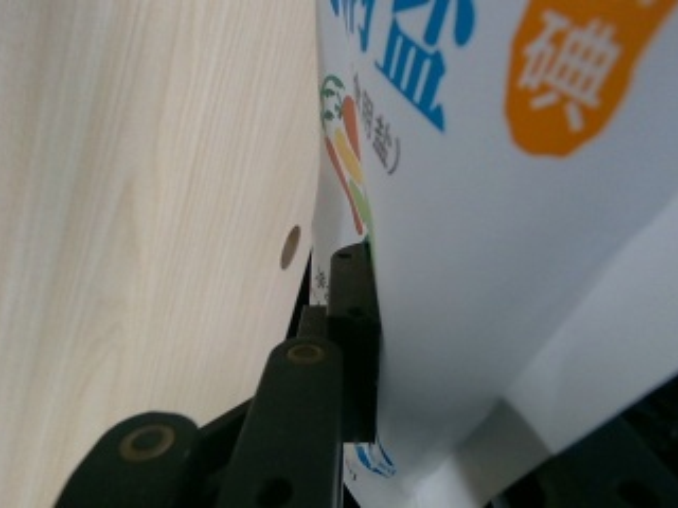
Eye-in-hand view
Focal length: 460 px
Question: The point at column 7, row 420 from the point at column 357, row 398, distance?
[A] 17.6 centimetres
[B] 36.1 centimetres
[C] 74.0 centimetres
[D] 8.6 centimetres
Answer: [A]

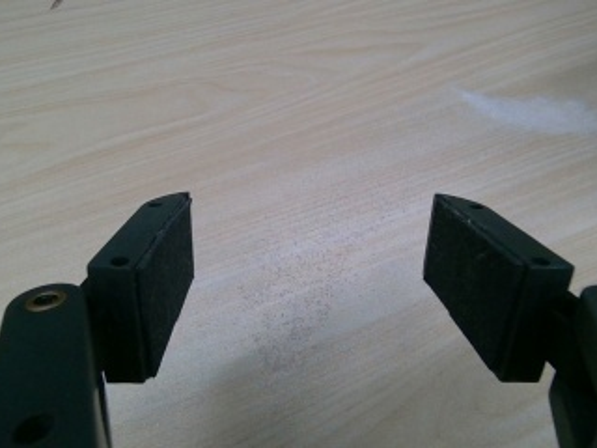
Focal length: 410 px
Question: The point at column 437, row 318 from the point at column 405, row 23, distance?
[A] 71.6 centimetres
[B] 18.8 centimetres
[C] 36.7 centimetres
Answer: [B]

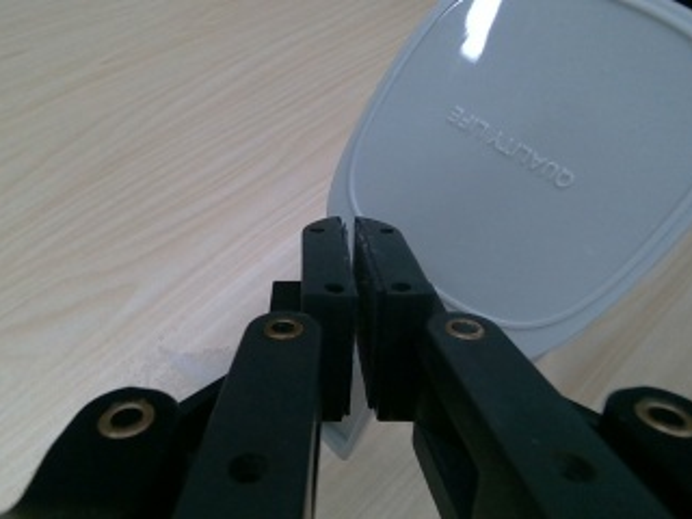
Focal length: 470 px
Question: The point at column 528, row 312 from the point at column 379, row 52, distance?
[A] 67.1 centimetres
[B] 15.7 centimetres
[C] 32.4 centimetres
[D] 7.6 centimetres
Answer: [C]

